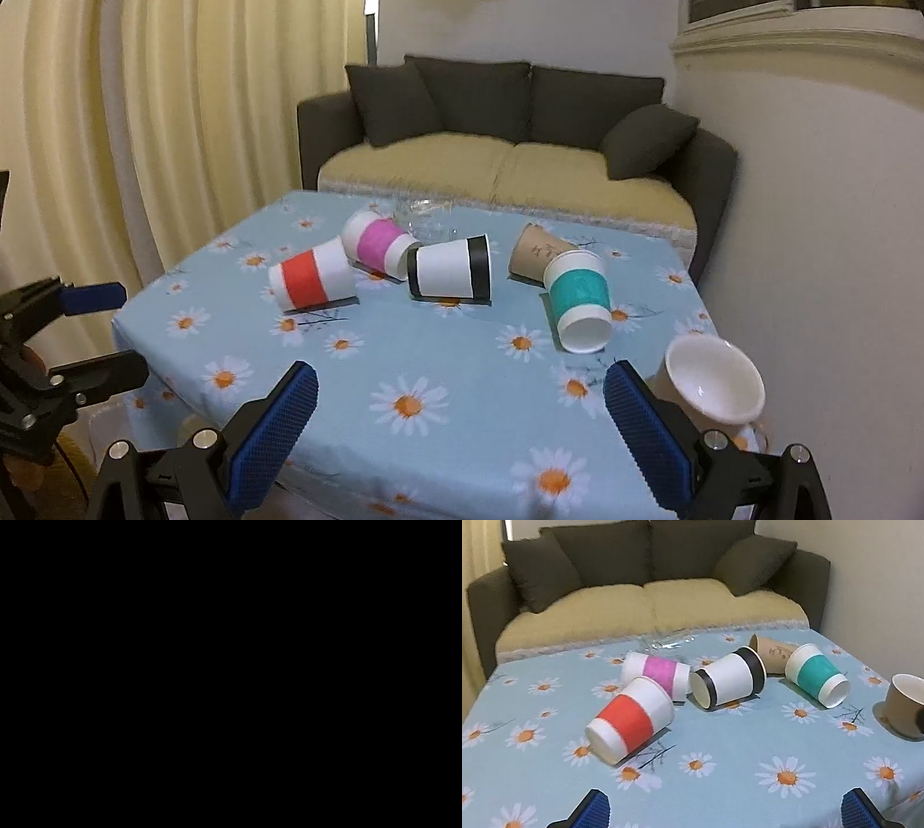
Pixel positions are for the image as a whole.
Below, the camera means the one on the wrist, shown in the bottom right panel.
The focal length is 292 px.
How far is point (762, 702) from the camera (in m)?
0.439
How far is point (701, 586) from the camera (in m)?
1.149
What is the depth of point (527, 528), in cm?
101.6
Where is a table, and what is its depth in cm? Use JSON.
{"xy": [706, 820], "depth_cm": 26.5}
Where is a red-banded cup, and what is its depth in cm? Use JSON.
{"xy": [631, 719], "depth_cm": 30.2}
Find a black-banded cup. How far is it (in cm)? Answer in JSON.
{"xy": [728, 678], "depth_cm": 39.5}
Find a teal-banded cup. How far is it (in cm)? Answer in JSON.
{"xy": [816, 675], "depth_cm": 42.3}
